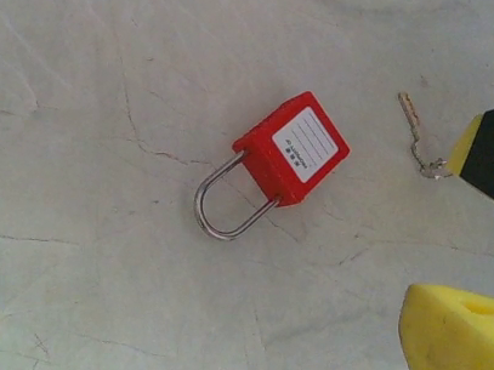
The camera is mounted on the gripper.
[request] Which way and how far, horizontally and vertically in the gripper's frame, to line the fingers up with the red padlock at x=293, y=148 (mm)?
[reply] 47 millimeters right, then 33 millimeters down.
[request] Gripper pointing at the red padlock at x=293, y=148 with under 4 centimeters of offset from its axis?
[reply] No.
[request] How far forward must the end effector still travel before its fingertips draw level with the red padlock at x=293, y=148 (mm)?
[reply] Around 130 millimeters.
